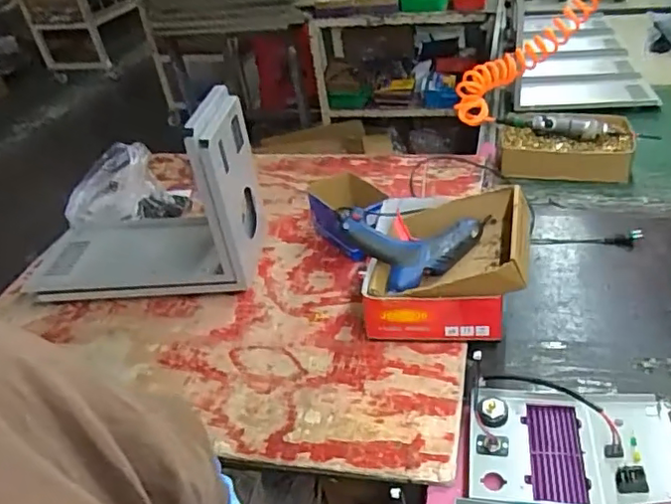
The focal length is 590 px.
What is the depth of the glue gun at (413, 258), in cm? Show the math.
Edges: (341, 225), (482, 232)
Real size ≈ 20.8 cm
Apparent size = √((482 − 341)² + (232 − 225)²) = 141 px
Depth = focal length × real size / apparent size = 590 × 20.8 / 141 = 87.0 cm
